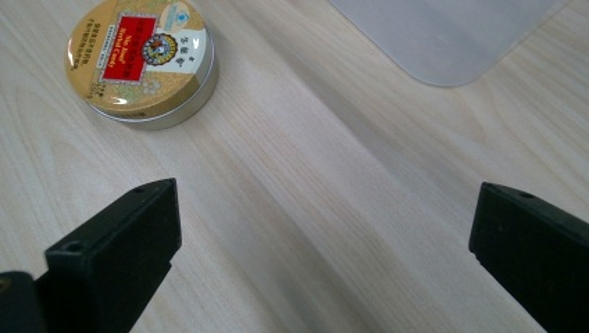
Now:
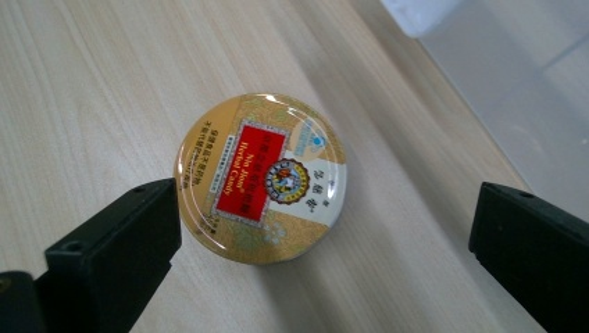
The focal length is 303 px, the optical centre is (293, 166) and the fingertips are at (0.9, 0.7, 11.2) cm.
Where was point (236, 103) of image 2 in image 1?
[114, 1]
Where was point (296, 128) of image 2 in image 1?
[164, 11]
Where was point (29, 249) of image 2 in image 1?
out of view
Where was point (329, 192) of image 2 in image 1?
[194, 50]
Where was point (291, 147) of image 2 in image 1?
[161, 25]
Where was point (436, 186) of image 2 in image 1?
[298, 53]
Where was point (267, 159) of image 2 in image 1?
[142, 36]
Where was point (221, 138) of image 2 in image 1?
[103, 28]
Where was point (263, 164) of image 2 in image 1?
[139, 41]
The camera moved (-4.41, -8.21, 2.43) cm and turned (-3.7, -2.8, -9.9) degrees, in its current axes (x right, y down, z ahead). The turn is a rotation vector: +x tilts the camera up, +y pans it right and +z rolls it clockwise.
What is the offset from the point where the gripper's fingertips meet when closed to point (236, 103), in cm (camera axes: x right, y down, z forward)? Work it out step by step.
In image 1: (114, 1)
Lens distortion: small
With the camera's turn undone = (114, 1) rotated by (3.7, 2.8, 9.9) degrees = (159, -49)
Shift in y = -49 − 103 = -152 px
Pixels from centre = -49 − 166 = -215 px
Depth = (focal length × move down − pixels from centre × move ahead) / shift = (303 × (-8.21) − (-215) × 2.43) / (-152) = (-2487.63 − (-522.45)) / (-152) = -1965.18 / (-152) = 12.9 cm
Right of the camera = (x − centre x) × depth / focal length = (236 − 293) × 12.9 / 303 = -2.4 cm
Down from the camera = (y − centre y) × depth / focal length = (103 − 166) × 12.9 / 303 = -2.7 cm
Offset = (right, down, depth) − fingertips = (-2.4, -2.7, 12.9) − (0.9, 0.7, 11.2) = (-3.3, -3.4, 1.7) cm
Between the fingers? no
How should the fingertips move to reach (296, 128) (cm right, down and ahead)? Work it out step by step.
In image 1: (164, 11)
Lens distortion: small
With the camera's turn undone = (164, 11) rotated by (3.7, 2.8, 9.9) degrees = (207, -31)
Shift in y = -31 − 128 = -159 px
Pixels from centre = -31 − 166 = -197 px
Depth = (focal length × move down − pixels from centre × move ahead) / shift = (303 × (-8.21) − (-197) × 2.43) / (-159) = (-2487.63 − (-478.71)) / (-159) = -2008.92 / (-159) = 12.6 cm
Right of the camera = (x − centre x) × depth / focal length = (296 − 293) × 12.6 / 303 = 0.1 cm
Down from the camera = (y − centre y) × depth / focal length = (128 − 166) × 12.6 / 303 = -1.6 cm
Offset = (right, down, depth) − fingertips = (0.1, -1.6, 12.6) − (0.9, 0.7, 11.2) = (-0.8, -2.3, 1.4) cm
Between the fingers? no
